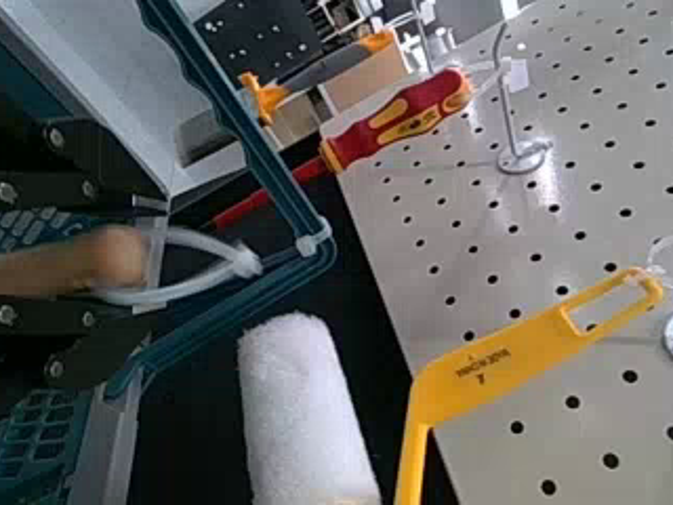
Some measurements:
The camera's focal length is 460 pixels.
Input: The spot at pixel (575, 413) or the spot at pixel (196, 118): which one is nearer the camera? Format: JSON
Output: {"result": "spot at pixel (575, 413)"}
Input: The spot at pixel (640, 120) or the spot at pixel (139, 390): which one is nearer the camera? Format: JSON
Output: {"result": "spot at pixel (139, 390)"}
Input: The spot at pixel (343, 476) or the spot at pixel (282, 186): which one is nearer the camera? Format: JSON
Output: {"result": "spot at pixel (343, 476)"}
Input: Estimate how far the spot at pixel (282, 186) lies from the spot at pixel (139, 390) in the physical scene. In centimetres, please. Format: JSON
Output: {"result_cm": 11.7}
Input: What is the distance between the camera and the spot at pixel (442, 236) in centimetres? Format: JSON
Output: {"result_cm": 31.9}
